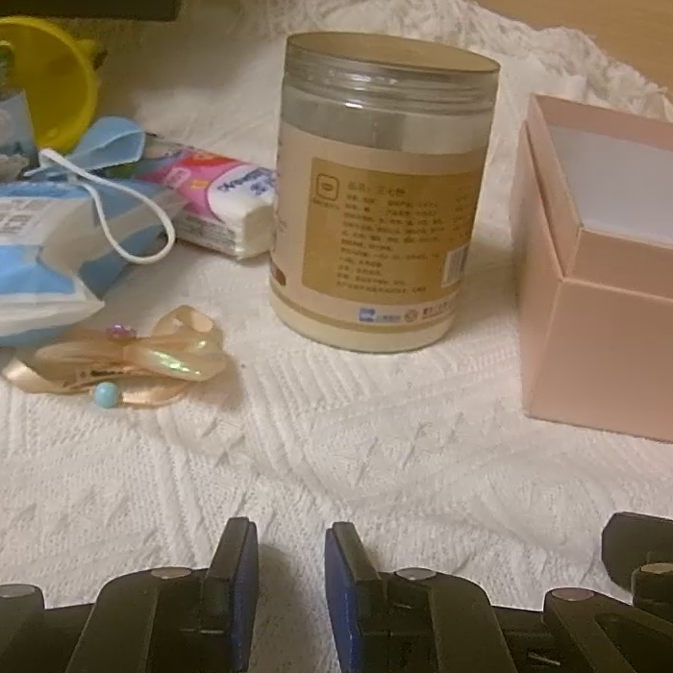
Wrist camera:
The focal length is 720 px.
<question>Find a tan label. Give the pixel, then the depth in centimetres.</question>
<answer>(380, 189), 21.9 cm</answer>
<question>Point to the peach ribbon bow, then give the depth in centimetres.</question>
<answer>(125, 358), 21.9 cm</answer>
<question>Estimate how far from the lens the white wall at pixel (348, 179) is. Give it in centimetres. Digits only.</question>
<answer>No white wall in view.</answer>
<question>Point to a pink tissue packet.</question>
<answer>(216, 199)</answer>
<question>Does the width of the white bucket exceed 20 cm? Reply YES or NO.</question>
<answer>Not found.</answer>
